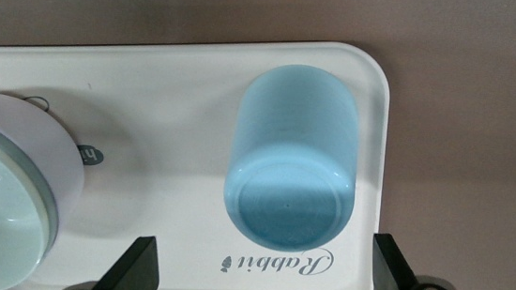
In which horizontal direction in the image should the gripper be moved to increase its clearance from the light blue cup?
=> left
When the light blue cup is moved to the cream tray at (174, 82), does it go right or left in the photo?
=> left
Answer farther or closer: relative to the camera, which way must the light blue cup move to reach the cream tray at (174, 82)?
=> farther
To narrow the gap to the light blue cup, which vertical direction should the gripper move in the picture?
=> up
Which vertical direction in the frame gets the cream tray at (174, 82) over to the light blue cup?
=> down
